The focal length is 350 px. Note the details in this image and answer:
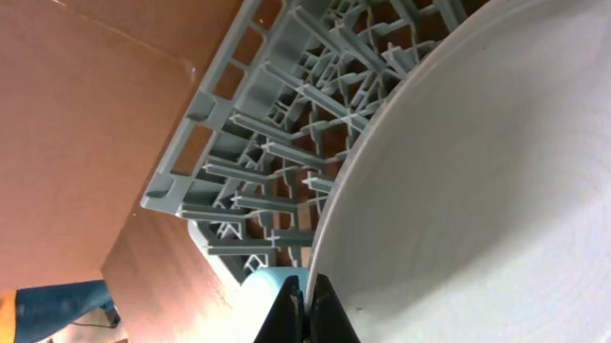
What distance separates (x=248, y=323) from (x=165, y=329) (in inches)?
12.79

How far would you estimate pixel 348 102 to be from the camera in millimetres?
334

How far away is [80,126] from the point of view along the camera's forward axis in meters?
0.449

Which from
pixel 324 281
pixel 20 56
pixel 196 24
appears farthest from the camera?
pixel 196 24

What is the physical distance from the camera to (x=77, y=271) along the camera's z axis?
580 mm

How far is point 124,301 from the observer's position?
551 millimetres

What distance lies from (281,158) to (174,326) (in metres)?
0.283

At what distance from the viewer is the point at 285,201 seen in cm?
34.7

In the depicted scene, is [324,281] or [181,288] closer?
[324,281]

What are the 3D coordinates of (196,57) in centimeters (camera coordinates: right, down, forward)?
(-15.5, -16.1, 49.0)

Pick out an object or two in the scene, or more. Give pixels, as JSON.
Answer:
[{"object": "light blue cup", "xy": [271, 288]}, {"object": "pale grey-green round plate", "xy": [501, 182]}]

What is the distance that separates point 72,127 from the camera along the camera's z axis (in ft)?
1.458

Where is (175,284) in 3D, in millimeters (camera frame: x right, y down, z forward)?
(-179, 156, 479)

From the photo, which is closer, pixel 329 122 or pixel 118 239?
pixel 329 122

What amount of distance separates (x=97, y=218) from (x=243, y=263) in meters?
0.310

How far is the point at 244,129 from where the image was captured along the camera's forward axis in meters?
0.384

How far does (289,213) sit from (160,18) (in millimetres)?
296

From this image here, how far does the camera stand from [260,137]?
39.3cm
